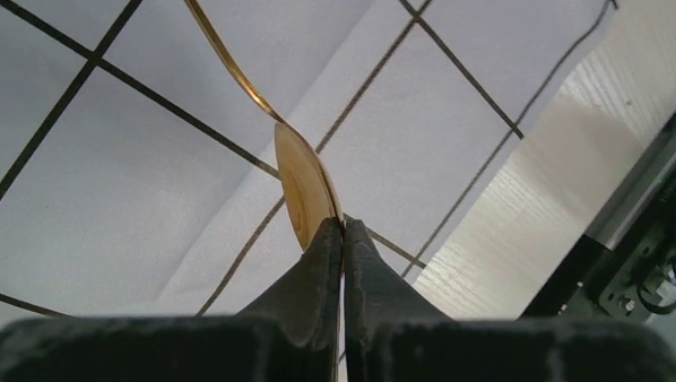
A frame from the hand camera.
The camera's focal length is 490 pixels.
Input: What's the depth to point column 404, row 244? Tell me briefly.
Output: 9.2in or so.
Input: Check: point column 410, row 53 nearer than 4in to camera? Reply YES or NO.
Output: NO.
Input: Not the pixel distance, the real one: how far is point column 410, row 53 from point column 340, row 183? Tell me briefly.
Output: Around 2.4in, point to point.
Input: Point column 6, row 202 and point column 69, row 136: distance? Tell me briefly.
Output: About 1.1in.
